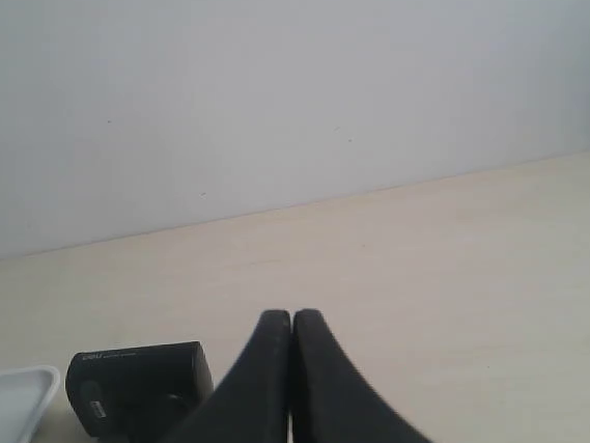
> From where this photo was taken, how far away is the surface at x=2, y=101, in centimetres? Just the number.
59.0
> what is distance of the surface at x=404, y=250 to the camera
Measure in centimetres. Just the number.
55.4
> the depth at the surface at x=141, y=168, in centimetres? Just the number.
64.8
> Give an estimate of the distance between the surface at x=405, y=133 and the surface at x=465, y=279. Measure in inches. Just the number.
9.2
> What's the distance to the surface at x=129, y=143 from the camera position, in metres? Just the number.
0.629
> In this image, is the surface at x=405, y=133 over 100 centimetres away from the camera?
no
